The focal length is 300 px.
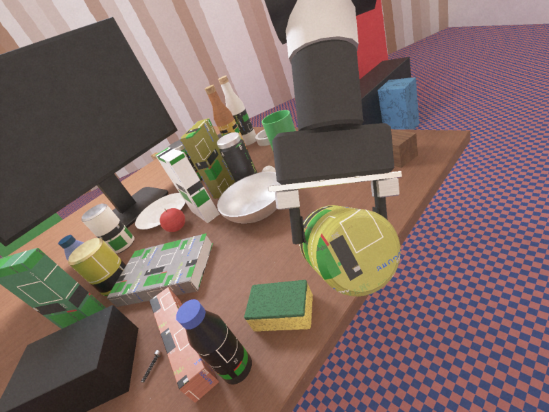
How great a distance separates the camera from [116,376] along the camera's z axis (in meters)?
0.427

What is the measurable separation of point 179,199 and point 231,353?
0.588 metres

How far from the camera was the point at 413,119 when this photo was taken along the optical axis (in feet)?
6.966

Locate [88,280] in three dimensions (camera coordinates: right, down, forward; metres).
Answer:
(-0.381, 0.153, 0.606)

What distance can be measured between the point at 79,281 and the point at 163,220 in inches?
10.11

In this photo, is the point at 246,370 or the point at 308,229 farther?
the point at 246,370

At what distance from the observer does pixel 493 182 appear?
1.506 metres

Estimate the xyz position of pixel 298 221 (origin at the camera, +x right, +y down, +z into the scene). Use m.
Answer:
(0.022, 0.015, 0.278)

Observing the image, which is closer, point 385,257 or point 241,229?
point 385,257

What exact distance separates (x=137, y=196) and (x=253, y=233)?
565mm

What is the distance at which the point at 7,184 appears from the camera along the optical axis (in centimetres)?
71.1

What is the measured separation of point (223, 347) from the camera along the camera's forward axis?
0.354 meters

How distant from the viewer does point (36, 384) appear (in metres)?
0.413

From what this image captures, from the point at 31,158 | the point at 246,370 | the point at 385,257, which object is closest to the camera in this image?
the point at 385,257

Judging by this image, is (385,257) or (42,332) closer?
(385,257)

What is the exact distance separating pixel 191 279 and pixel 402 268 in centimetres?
104.4

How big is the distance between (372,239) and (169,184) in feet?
2.950

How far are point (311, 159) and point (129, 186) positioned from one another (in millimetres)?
1059

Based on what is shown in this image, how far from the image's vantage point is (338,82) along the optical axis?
251mm

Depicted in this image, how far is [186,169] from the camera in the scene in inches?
26.01

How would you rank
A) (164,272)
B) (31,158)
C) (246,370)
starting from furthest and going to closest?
(31,158)
(164,272)
(246,370)

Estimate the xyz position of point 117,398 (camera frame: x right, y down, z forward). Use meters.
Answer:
(-0.232, 0.284, 0.436)

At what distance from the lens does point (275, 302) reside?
0.426 metres
